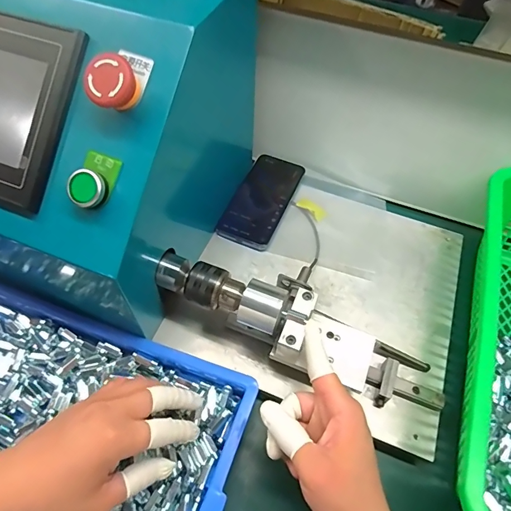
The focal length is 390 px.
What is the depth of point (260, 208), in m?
0.522
